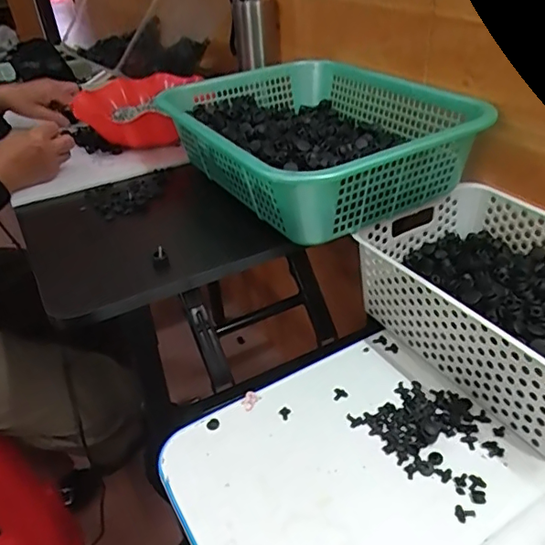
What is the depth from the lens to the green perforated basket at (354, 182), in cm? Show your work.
Opposite edges: (208, 174), (496, 108)
Physical size across the view ≈ 38.3 cm
Size in pixels = √((496 - 208)² + (174 - 108)²) = 295 px
Focal length ≈ 530 px
Depth = focal length × physical size / size in pixels = 530 × 38.3 / 295 = 68.8 cm
